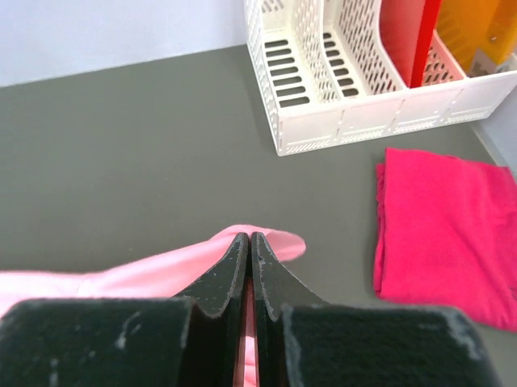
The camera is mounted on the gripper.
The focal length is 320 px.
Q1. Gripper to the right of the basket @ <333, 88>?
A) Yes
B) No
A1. B

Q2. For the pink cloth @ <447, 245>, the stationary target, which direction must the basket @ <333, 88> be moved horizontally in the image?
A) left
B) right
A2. B

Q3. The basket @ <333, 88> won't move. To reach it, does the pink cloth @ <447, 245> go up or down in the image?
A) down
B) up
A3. B

